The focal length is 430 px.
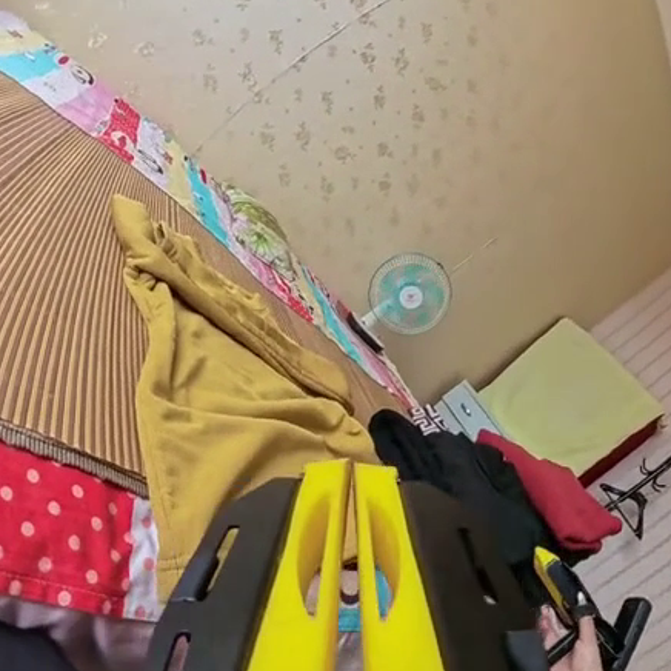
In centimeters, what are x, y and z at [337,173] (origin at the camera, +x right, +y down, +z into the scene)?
(0.6, -85.7, 228.1)

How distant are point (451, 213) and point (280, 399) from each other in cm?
220.5

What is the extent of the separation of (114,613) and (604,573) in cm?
350.4

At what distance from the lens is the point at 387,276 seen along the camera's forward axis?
238.2 cm

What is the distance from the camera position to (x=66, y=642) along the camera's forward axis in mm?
251

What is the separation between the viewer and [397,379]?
236.8 cm

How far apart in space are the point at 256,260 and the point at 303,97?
95.3 centimetres

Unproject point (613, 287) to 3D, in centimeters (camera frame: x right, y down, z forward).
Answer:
(239.0, -57.1, 343.8)

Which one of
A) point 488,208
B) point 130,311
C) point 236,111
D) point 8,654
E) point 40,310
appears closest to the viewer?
point 8,654

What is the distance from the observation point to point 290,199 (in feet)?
7.460

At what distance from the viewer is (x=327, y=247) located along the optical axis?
8.169ft

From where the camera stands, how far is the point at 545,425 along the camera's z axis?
3027 mm

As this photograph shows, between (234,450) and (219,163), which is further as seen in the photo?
(219,163)

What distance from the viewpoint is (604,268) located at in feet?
10.727

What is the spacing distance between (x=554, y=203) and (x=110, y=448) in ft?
10.276

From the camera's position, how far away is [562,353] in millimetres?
3263

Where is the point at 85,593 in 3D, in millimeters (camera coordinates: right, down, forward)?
(-193, 176, 254)

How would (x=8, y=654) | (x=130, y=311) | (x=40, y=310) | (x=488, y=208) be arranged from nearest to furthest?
1. (x=8, y=654)
2. (x=40, y=310)
3. (x=130, y=311)
4. (x=488, y=208)

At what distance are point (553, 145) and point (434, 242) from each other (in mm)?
1012

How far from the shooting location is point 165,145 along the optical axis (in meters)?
1.765

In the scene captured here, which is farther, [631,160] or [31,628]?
[631,160]

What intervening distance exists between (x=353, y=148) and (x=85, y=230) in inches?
73.21

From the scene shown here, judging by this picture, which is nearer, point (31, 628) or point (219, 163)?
point (31, 628)
